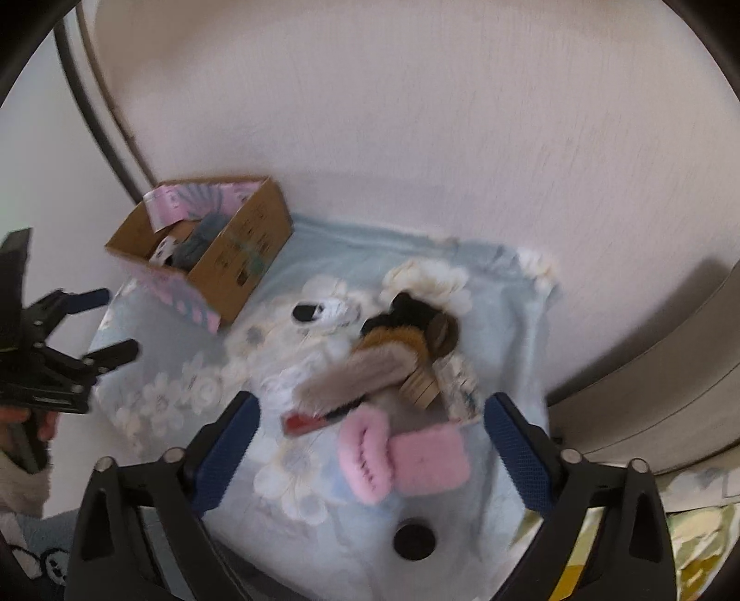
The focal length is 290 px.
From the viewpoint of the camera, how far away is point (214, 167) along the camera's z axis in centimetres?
34.6

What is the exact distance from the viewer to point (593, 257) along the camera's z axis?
228mm

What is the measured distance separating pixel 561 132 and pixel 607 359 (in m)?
0.353

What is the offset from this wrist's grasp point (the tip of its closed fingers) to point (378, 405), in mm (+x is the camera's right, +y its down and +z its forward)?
(9, 54, 117)

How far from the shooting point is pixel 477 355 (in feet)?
0.847

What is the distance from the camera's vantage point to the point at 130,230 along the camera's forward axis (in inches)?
14.98

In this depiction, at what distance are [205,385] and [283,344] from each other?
109mm

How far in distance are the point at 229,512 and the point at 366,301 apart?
0.893 ft

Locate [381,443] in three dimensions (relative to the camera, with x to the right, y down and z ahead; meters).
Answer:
(0.009, 0.093, 0.177)

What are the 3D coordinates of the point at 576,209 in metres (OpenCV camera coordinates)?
(0.196, -0.090, 0.203)

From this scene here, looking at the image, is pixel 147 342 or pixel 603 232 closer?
pixel 603 232

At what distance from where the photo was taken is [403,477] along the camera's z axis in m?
0.168

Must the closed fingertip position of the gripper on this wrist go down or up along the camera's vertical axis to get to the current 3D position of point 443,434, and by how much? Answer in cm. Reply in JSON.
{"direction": "down", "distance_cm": 5.1}

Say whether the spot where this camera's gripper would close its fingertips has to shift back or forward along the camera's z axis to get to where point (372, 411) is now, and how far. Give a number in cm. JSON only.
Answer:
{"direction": "forward", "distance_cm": 6.3}

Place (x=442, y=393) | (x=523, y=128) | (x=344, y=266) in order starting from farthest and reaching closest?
(x=344, y=266) → (x=442, y=393) → (x=523, y=128)

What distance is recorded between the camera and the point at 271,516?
200 mm

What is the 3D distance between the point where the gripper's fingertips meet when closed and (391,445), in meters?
0.079

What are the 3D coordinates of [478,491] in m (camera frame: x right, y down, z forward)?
(0.096, 0.161, 0.194)

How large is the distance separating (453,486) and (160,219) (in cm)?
61.0

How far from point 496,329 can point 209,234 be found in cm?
38.5

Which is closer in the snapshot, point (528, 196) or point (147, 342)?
point (528, 196)

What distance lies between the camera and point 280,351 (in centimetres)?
29.0

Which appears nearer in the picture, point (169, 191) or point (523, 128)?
point (523, 128)

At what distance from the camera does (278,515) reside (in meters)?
0.200

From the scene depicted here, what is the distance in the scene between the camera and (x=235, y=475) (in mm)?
222

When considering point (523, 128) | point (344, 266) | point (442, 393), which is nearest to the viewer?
point (523, 128)

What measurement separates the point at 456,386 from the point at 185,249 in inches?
14.94
